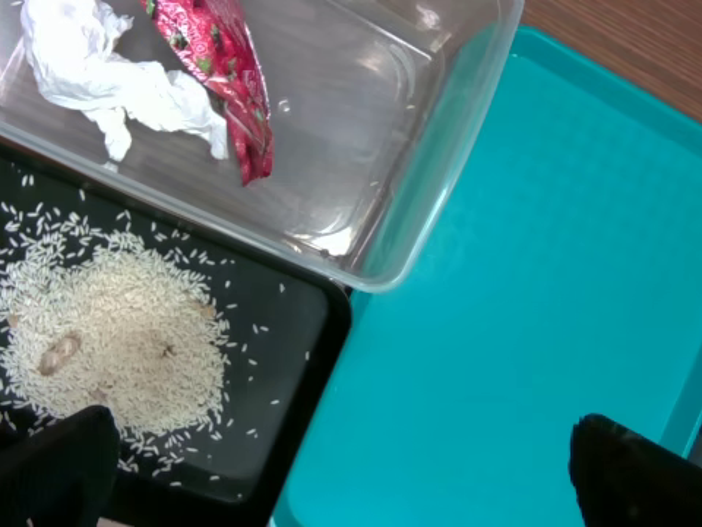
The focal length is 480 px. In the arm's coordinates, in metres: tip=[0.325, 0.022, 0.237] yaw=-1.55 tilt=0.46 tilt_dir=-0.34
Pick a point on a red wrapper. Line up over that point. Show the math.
Red wrapper: pixel (201, 24)
Spot straight below the gripper: (287, 302)
Error right in the picture ≈ -0.054 m
Error up in the picture ≈ 0.171 m
Picture right, in the arm's axes = (cos(yaw), sin(yaw)) = (cos(-1.55), sin(-1.55)) = (0.021, -1.000)
Picture up, in the arm's axes = (-sin(yaw), cos(yaw)) = (1.000, 0.021)
Move = error right · picture right + error up · picture up = -0.054 · (0.021, -1.000) + 0.171 · (1.000, 0.021) = (0.170, 0.058) m
Target = tip + move = (0.325, 0.022) + (0.170, 0.058) = (0.495, 0.080) m
Distance to move = √(0.170² + 0.058²) = 0.180 m
Lined up before the move (within 0.02 m)? 0.180 ≥ 0.02, so no
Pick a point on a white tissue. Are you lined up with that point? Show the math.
White tissue: pixel (116, 88)
Spot straight below the gripper: (287, 302)
Error right in the picture ≈ -0.103 m
Error up in the picture ≈ 0.131 m
Picture right, in the arm's axes = (cos(yaw), sin(yaw)) = (cos(-1.55), sin(-1.55)) = (0.021, -1.000)
Picture up, in the arm's axes = (-sin(yaw), cos(yaw)) = (1.000, 0.021)
Move = error right · picture right + error up · picture up = -0.103 · (0.021, -1.000) + 0.131 · (1.000, 0.021) = (0.129, 0.106) m
Target = tip + move = (0.325, 0.022) + (0.129, 0.106) = (0.454, 0.128) m
Distance to move = √(0.129² + 0.106²) = 0.167 m
Lined up (within 0.02 m)? 0.167 ≥ 0.02, so no
